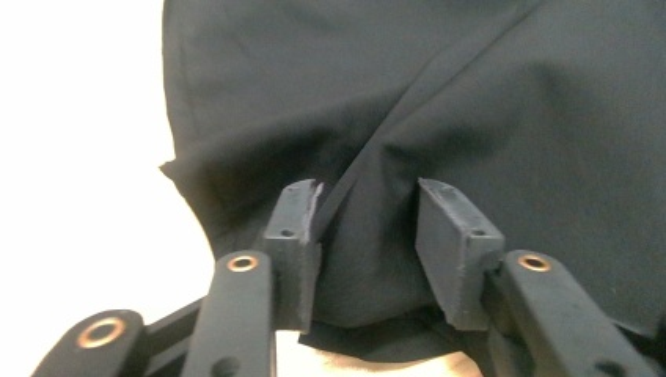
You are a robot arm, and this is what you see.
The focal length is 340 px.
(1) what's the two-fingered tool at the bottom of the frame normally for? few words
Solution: Grasping and holding objects
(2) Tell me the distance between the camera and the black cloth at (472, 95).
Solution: 124 millimetres.
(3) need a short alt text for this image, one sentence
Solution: Two gripper jaws hover over a wrinkled dark cloth on a pale surface.
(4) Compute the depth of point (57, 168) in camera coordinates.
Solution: 161 millimetres.
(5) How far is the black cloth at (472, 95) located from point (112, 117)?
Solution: 176 millimetres.
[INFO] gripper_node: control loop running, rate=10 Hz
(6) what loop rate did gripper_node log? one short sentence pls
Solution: The control loop rate was logged as 10 Hz.
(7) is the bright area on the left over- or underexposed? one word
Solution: Overexposed
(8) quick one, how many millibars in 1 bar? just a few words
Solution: 1000 millibars
